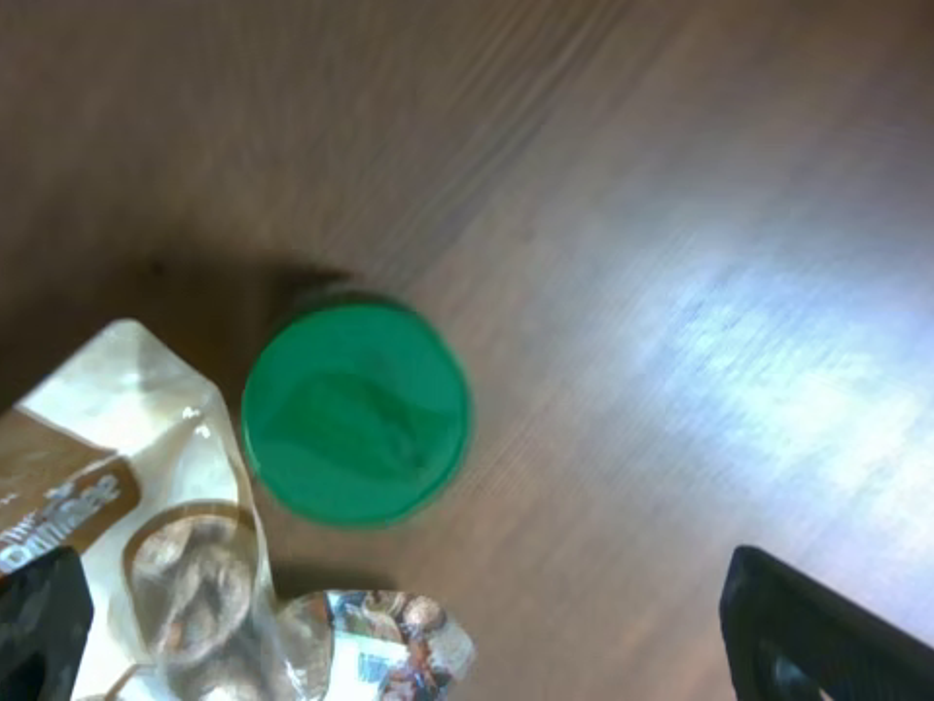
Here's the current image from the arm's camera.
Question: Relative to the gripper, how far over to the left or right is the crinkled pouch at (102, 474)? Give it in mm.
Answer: 112 left

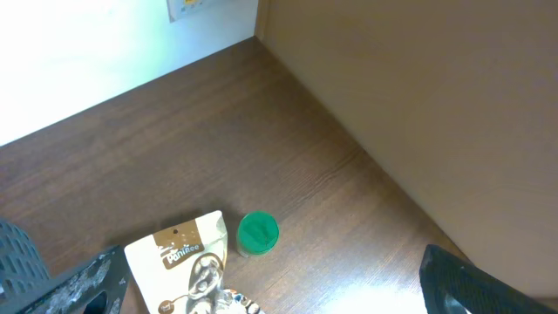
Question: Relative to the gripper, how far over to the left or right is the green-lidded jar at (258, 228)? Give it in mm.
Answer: 31 left

